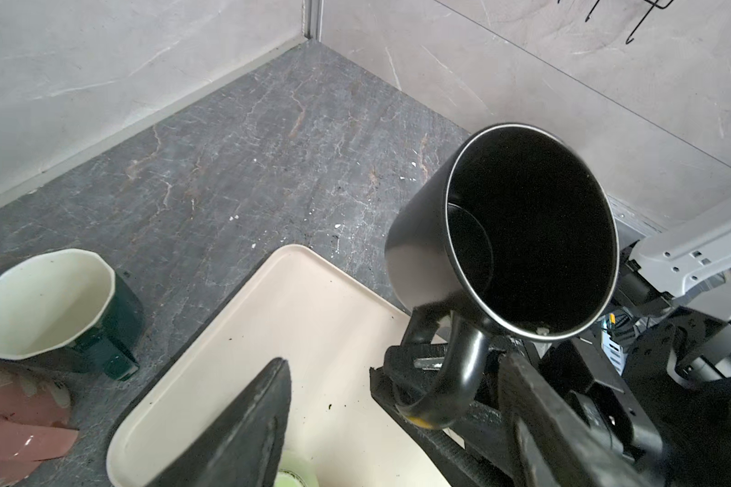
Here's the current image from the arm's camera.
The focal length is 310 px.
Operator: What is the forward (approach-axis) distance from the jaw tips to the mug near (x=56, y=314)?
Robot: 15.1 centimeters.
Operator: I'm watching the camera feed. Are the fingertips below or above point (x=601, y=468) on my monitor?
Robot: Above.
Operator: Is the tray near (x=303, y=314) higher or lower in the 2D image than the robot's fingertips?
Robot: Higher.
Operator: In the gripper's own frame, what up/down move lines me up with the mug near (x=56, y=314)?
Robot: Down: 12.7 centimeters.
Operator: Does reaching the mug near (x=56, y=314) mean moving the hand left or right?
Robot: Left.
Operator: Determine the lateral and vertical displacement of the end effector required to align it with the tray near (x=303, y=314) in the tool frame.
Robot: Left: 11.7 centimeters, down: 21.3 centimeters.
